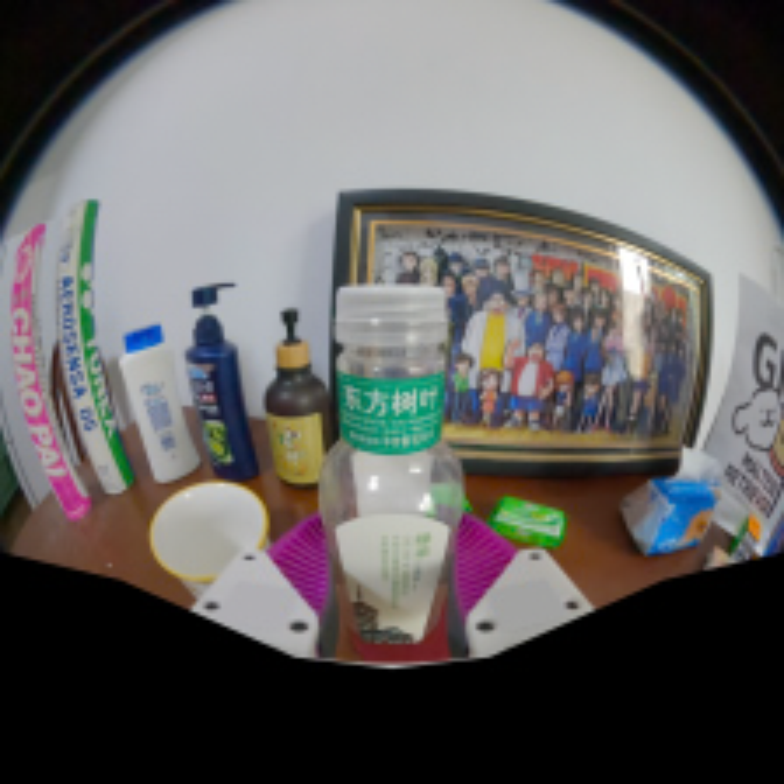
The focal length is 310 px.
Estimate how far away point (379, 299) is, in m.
0.082
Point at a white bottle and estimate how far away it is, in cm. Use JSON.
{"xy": [159, 404], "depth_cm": 28.4}
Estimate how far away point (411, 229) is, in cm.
32.5
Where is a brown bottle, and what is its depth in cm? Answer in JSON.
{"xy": [299, 414], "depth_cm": 29.5}
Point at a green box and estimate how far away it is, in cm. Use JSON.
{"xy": [526, 519], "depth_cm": 26.9}
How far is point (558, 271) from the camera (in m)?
0.311
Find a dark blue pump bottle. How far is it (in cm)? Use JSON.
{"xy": [218, 386], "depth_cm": 28.6}
